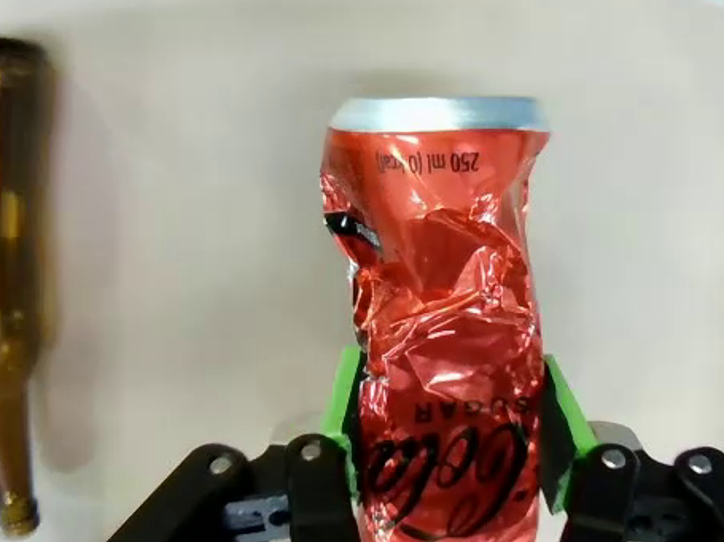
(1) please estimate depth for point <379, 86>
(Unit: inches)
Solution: 7.9 inches
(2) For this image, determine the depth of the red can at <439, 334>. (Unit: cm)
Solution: 12.5 centimetres
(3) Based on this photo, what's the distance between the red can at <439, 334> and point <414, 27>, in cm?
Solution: 12.6 centimetres
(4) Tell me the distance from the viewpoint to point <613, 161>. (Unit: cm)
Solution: 20.8 centimetres
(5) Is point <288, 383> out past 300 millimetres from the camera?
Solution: no
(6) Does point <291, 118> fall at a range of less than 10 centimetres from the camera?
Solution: no
